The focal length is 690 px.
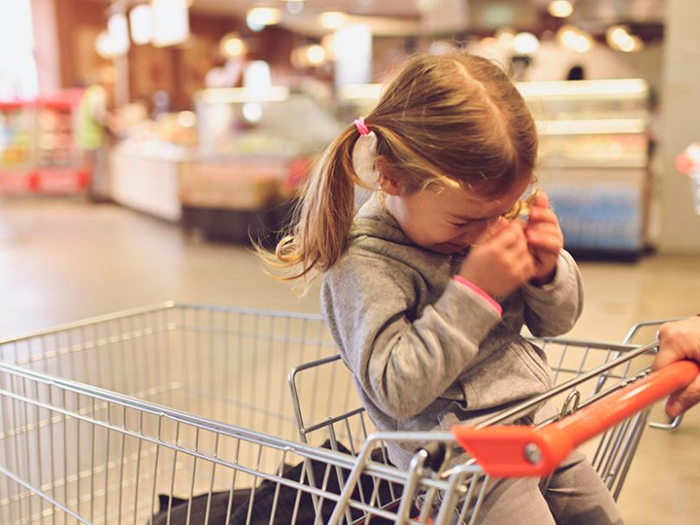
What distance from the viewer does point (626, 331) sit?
354 cm

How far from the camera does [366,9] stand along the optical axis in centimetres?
1568

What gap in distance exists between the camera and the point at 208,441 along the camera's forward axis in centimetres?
218

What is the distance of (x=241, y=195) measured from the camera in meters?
6.62

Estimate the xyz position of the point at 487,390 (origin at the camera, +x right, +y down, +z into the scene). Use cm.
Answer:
(22, 21, 109)

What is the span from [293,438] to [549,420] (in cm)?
133

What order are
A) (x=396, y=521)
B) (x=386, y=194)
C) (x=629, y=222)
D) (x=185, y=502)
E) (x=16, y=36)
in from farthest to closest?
(x=16, y=36)
(x=629, y=222)
(x=185, y=502)
(x=386, y=194)
(x=396, y=521)

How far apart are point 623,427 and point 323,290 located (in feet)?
1.77

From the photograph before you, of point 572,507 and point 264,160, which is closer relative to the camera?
point 572,507

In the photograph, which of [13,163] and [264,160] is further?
[13,163]

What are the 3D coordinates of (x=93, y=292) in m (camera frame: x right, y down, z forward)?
(-1.75, 0.21, 4.71)

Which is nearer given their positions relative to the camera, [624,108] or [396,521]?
[396,521]

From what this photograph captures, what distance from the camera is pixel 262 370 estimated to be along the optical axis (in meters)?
3.07

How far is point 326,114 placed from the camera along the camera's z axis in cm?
736

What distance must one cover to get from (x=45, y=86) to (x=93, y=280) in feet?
34.4

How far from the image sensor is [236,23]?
17755 mm

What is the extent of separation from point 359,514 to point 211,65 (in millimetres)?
17614

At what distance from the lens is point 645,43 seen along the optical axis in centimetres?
1206

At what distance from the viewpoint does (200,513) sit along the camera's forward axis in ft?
5.04

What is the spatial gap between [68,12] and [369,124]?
14969 mm

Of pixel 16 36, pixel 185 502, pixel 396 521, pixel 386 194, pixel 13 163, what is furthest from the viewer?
pixel 16 36

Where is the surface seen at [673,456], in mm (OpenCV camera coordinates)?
(1089, 654, 2279)

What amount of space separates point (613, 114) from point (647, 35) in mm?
6895
